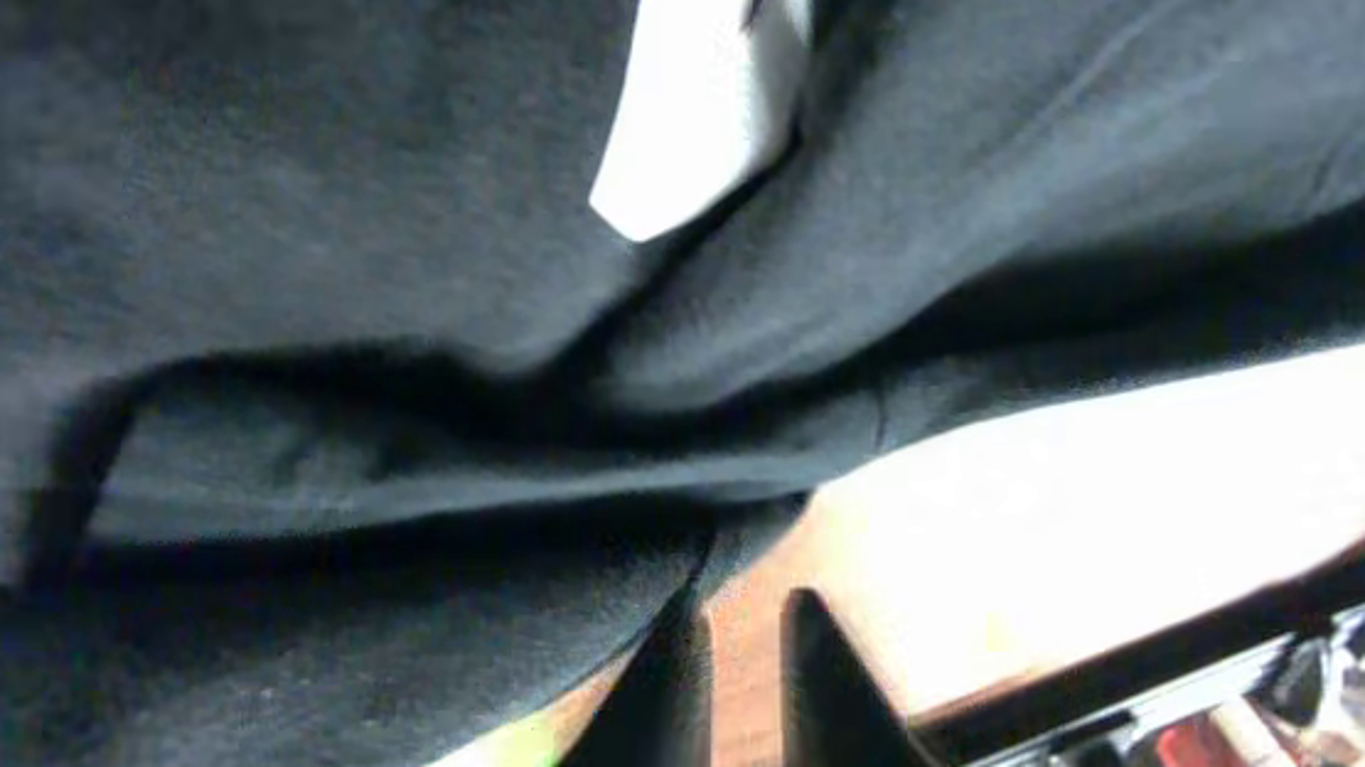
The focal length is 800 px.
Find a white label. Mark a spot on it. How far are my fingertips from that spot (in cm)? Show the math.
Where the fingertips would meet: at (743, 631), depth ≈ 9.5 cm
White label: at (699, 74), depth ≈ 12.5 cm
Ahead = object depth − fingertip depth = 12.5 − 9.5 = 3.0 cm
Right of the fingertips ≈ -0.7 cm
Down from the fingertips ≈ -7.7 cm
Straight-line distance = √(ahead² + right² + down²) = √(3.0² + (-0.7)² + (-7.7)²) = 8.3 cm
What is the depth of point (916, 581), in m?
0.262
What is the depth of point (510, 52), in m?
0.115
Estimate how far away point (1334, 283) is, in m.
0.209
